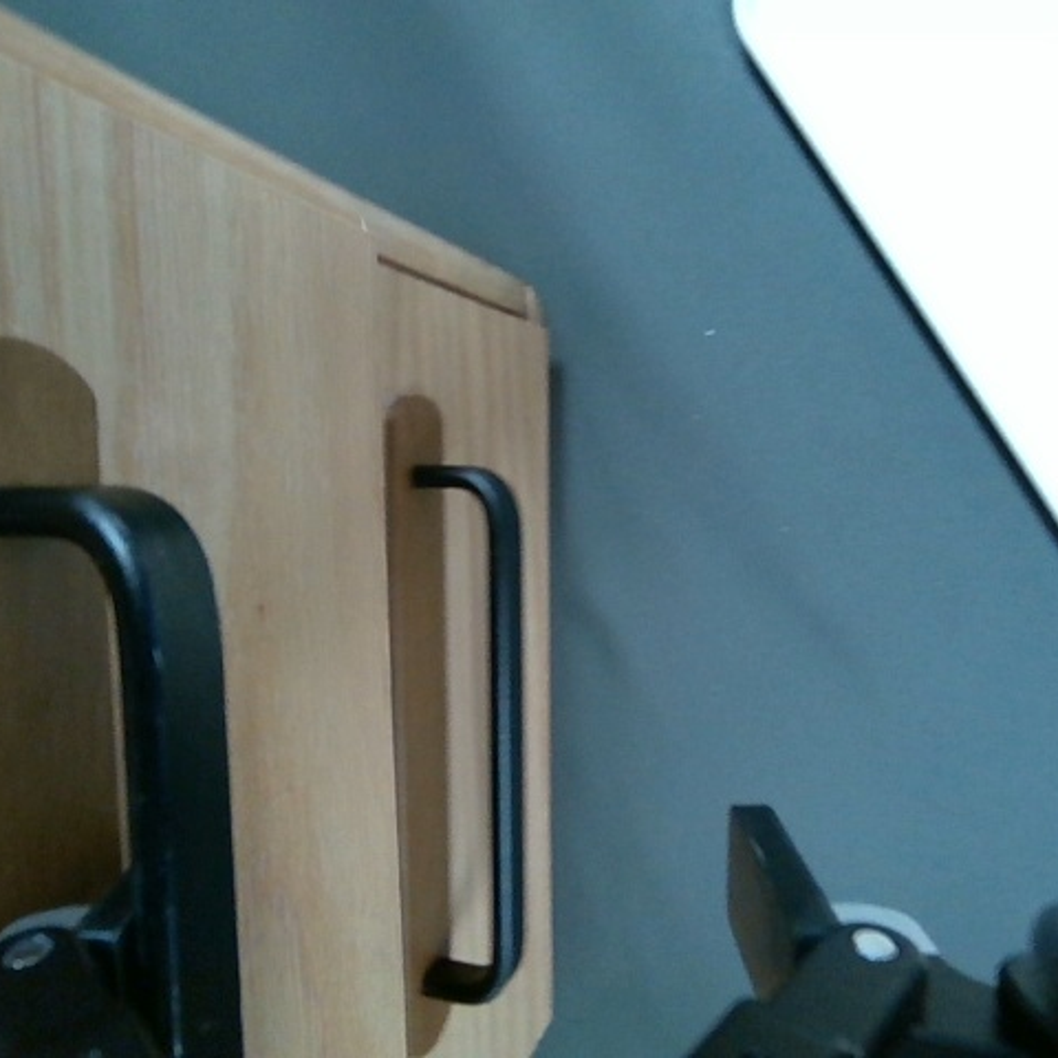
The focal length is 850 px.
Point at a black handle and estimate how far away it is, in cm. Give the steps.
Location: (144, 549)
Edge pixels: (75, 489), (237, 977)
Size in pixels = sqrt((237 - 75)**2 + (977 - 489)**2) = 514 px
Actual size ~ 7.3 cm
Distance = focal length * actual size / size in pixels = 850 * 7.3 / 514 = 12.1 cm
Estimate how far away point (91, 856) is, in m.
0.15
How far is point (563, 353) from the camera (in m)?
0.38
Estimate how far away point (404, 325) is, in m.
0.26
